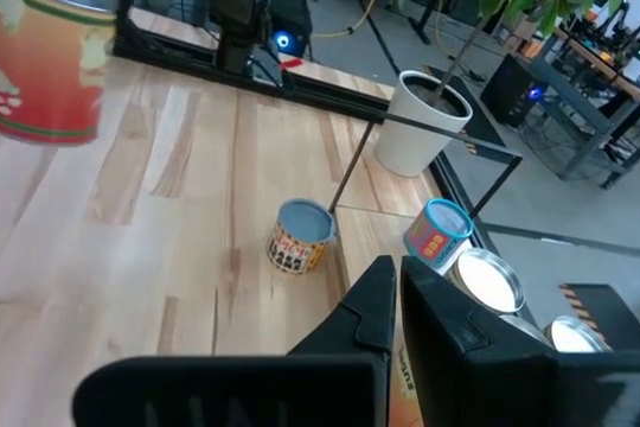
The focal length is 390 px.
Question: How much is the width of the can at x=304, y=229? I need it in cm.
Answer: 5.8 cm

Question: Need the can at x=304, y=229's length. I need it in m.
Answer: 0.082 m

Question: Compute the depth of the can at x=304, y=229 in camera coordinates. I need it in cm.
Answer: 41.0 cm

